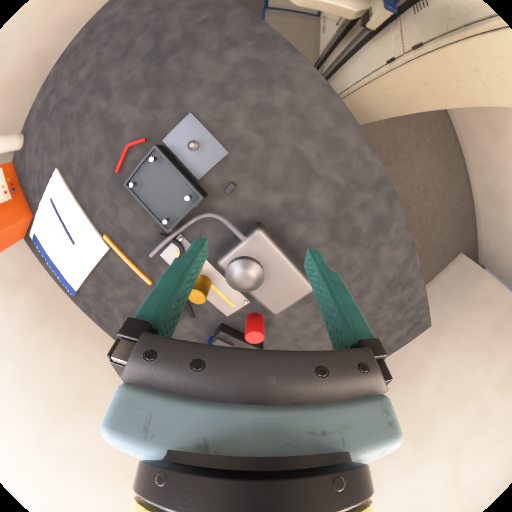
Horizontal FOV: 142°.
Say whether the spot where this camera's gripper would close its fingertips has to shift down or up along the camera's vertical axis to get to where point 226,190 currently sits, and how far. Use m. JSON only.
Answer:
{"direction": "up", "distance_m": 0.134}

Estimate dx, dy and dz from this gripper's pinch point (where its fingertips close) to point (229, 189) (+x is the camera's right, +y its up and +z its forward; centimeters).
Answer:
(-5.6, 13.5, 24.4)

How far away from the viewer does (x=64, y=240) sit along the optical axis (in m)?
0.464

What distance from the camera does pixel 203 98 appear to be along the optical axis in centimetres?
33.5

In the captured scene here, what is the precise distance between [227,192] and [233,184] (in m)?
0.021

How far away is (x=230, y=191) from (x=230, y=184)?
0.59 inches

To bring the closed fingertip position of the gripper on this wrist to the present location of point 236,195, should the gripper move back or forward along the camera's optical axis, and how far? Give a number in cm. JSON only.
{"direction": "forward", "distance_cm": 26.5}

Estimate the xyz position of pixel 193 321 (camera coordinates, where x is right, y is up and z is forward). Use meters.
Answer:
(-0.195, -0.204, 0.600)

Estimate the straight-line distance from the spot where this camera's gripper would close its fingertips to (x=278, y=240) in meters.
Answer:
0.301

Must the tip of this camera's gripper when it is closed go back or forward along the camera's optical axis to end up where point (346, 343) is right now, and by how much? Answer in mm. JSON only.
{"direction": "back", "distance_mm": 87}

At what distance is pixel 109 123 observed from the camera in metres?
0.340

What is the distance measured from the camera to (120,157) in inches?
15.06

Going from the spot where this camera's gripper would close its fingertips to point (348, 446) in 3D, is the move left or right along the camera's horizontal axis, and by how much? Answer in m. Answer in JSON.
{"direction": "right", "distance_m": 0.021}

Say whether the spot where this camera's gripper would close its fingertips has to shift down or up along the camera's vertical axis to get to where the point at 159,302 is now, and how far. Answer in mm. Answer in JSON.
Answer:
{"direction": "down", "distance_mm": 25}

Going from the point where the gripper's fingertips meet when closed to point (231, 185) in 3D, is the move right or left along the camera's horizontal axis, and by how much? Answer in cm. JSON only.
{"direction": "left", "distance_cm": 5.2}

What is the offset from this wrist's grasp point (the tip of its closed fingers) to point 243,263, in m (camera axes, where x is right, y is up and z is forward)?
(-0.026, -0.018, 0.248)

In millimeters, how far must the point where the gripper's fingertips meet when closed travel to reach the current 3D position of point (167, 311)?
97

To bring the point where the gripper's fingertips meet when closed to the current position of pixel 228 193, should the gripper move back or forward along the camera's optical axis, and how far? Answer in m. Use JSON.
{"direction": "forward", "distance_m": 0.248}

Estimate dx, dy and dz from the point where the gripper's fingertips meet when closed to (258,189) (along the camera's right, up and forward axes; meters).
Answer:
(0.004, 0.140, 0.259)
